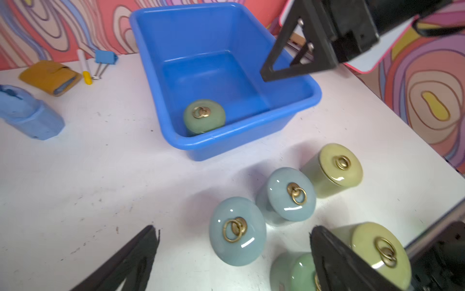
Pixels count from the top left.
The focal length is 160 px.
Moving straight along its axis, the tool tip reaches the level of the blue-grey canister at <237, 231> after 76 millimeters.
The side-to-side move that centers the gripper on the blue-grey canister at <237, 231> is 5 millimeters right.
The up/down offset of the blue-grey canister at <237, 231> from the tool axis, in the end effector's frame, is 102 millimeters down.
